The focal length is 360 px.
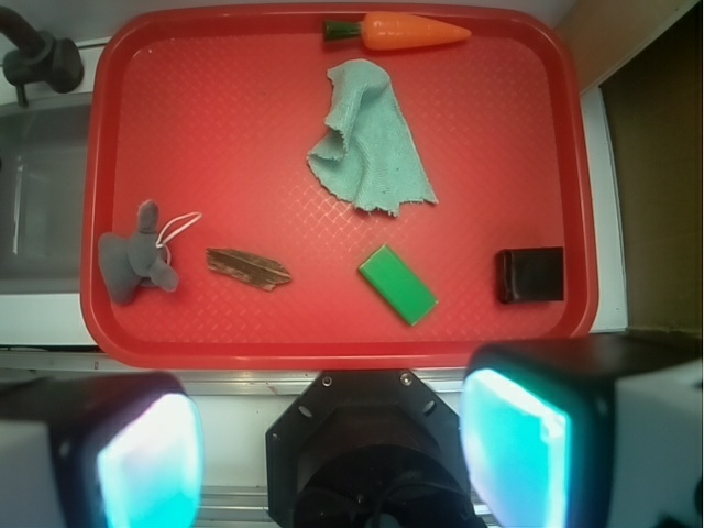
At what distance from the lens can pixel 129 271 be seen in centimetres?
25.9

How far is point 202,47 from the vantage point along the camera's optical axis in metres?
0.30

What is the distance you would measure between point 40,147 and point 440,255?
35.9 cm

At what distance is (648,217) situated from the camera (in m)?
0.27

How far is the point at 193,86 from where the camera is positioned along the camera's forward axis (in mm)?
299

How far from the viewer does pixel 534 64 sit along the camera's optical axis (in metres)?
0.30

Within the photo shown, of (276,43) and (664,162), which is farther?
(276,43)

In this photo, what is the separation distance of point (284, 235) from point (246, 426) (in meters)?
0.15

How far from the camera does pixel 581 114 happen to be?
0.944ft

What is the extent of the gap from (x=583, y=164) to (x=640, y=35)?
10.0cm

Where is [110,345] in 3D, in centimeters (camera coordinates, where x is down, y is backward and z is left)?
(5.9, -27.1, 17.2)

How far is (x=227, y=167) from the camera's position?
29.4 cm

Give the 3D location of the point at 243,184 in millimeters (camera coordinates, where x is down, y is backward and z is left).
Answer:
(-69, -293, 73)

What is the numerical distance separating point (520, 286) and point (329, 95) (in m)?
0.22

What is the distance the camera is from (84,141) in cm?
29.9
